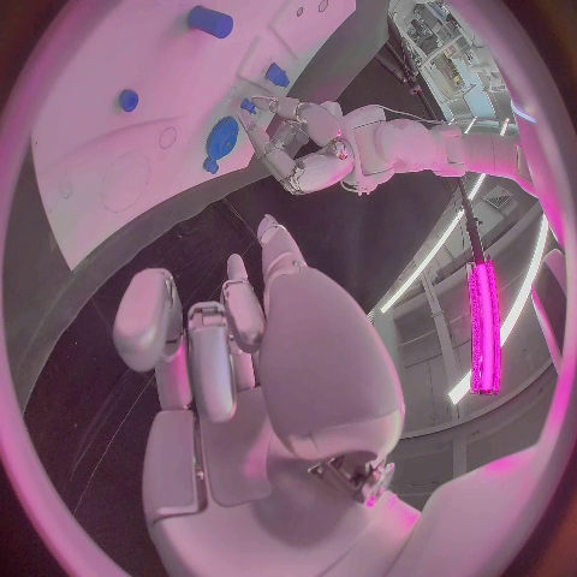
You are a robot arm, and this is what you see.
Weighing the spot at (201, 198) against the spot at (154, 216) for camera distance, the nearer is the spot at (154, 216).
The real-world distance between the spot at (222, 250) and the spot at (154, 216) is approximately 68.4 cm.
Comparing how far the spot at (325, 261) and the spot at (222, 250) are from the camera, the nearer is the spot at (222, 250).
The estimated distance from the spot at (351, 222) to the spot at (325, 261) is 25.7 cm.
